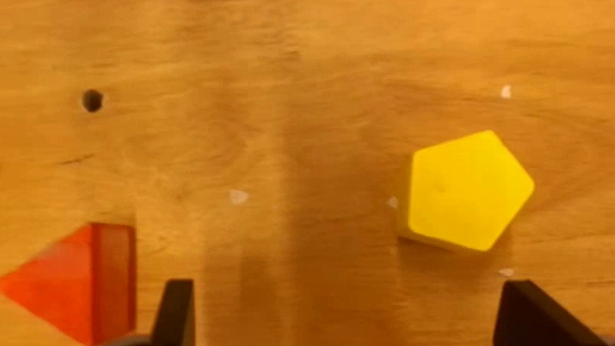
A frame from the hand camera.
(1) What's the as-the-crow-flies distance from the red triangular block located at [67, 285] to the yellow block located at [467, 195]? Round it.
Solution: Roughly 14 cm
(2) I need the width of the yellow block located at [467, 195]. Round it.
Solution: Roughly 4 cm
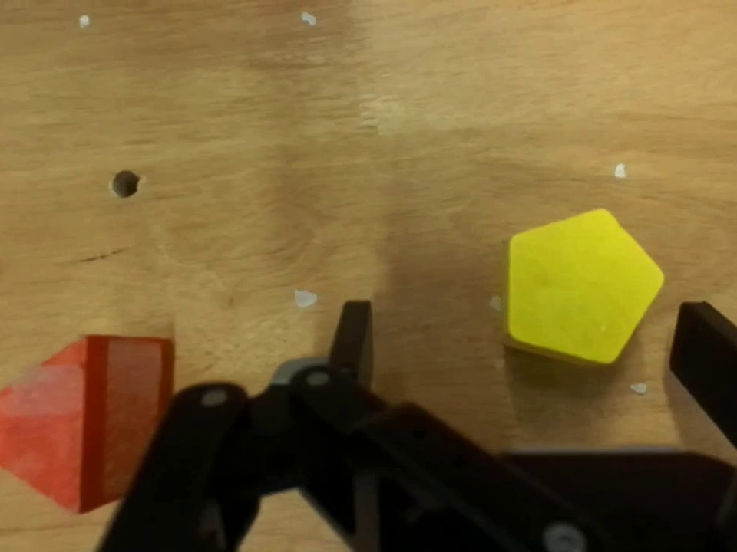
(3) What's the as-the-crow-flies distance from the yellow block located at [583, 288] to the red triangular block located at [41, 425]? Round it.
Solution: Roughly 14 cm
